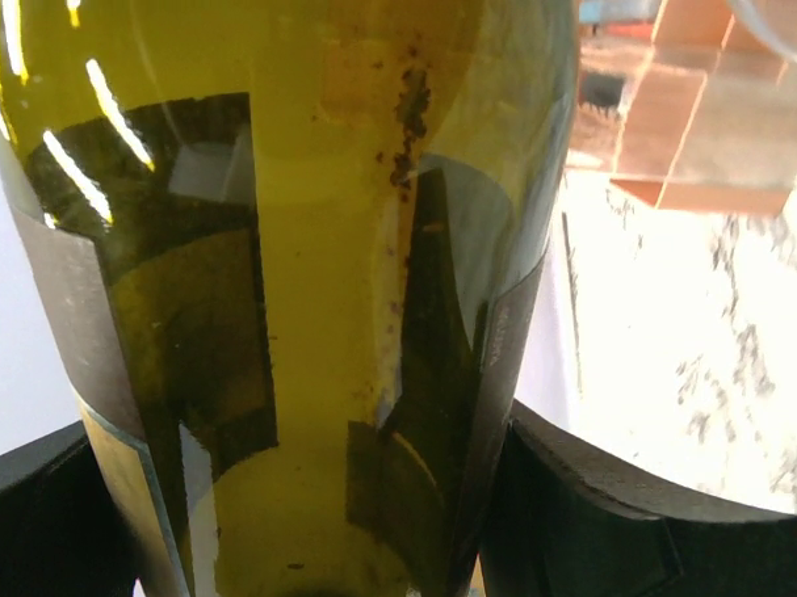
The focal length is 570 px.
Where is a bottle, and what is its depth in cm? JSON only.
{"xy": [281, 160], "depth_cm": 5.5}
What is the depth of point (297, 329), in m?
0.06
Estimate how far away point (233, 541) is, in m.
0.08
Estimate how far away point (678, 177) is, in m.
0.35
